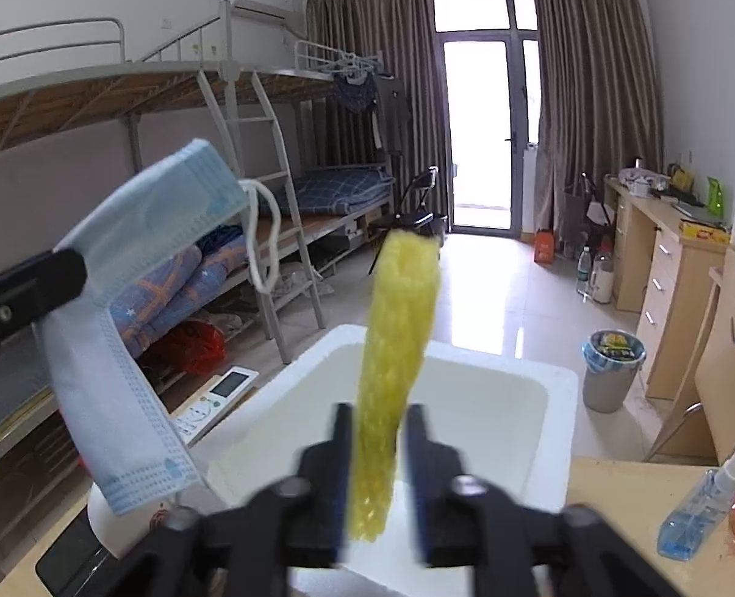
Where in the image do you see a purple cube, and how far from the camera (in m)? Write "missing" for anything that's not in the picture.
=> missing
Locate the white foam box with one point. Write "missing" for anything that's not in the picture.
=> column 557, row 390
